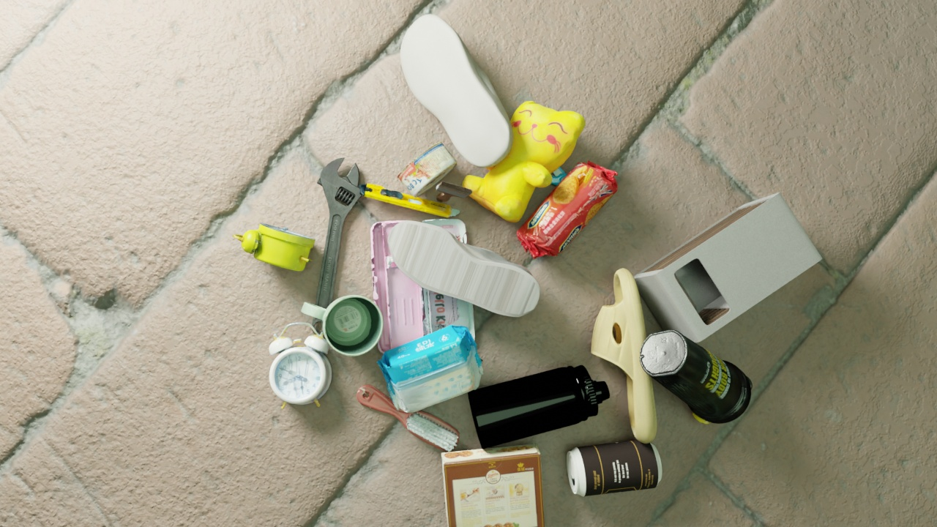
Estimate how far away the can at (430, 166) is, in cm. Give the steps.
Opposite edges: (405, 186), (450, 153)
True size parallel to the image plane: about 8.4 cm
Apparent size = sqrt((450 - 405)^2 + (186 - 153)^2) = 56 px
Focal length: about 670 px
Distance = focal length * true size / apparent size = 670 * 8.4 / 56 = 100.5 cm
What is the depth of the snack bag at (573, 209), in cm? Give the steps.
Opposite edges: (610, 169), (532, 257)
True size parallel to the image plane: about 17.9 cm
Apparent size = sqrt((610 - 532)^2 + (257 - 169)^2) = 118 px
Distance = focal length * true size / apparent size = 670 * 17.9 / 118 = 101.6 cm
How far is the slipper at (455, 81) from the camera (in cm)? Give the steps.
Opposite edges: (409, 27), (501, 160)
True size parallel to the image plane: about 24.8 cm
Apparent size = sqrt((501 - 409)^2 + (160 - 27)^2) = 162 px
Distance = focal length * true size / apparent size = 670 * 24.8 / 162 = 102.6 cm
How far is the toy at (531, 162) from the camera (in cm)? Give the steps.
Opposite edges: (572, 111), (495, 214)
True size parallel to the image plane: about 19.6 cm
Apparent size = sqrt((572 - 495)^2 + (214 - 111)^2) = 129 px
Distance = focal length * true size / apparent size = 670 * 19.6 / 129 = 101.8 cm
